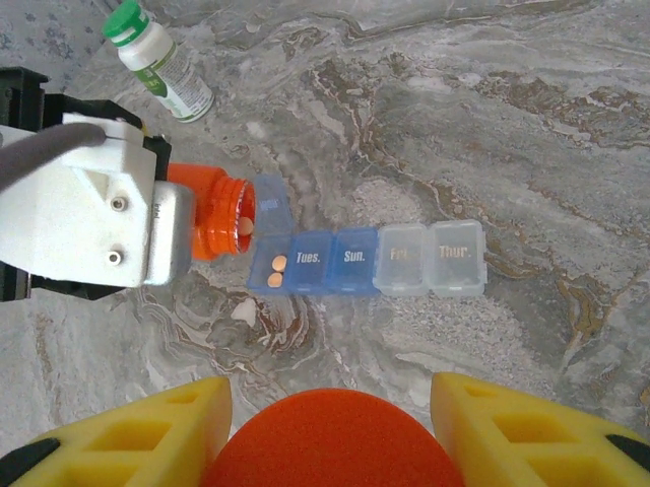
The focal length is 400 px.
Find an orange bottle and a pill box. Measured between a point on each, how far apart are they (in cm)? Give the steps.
Orange bottle: pixel (215, 217), depth ≈ 21.6 cm
Pill box: pixel (406, 258), depth ≈ 23.4 cm
Offset in the image plane ≈ 11.0 cm
Depth offset = 23.4 - 21.6 = 1.8 cm
Distance = √(offset in the image plane² + depth offset²) = √(11.0² + 1.8²) = 11.1 cm
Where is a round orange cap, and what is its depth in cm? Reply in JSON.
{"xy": [330, 436], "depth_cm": 7.1}
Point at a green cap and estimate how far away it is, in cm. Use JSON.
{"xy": [126, 23], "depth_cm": 33.4}
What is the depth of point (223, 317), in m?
0.277
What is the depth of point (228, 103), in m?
0.406
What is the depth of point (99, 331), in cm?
32.0
